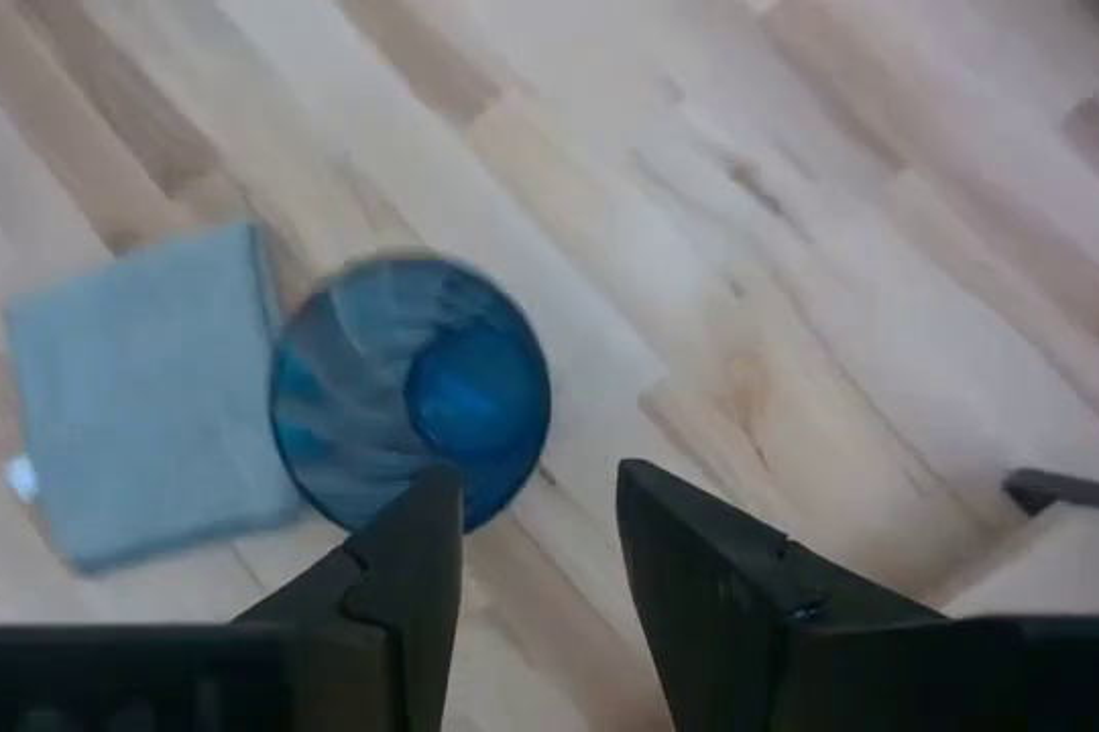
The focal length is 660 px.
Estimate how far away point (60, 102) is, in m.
0.364
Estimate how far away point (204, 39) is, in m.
0.346
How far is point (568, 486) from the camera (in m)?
0.303
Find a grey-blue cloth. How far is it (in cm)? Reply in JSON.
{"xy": [141, 342], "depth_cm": 33.1}
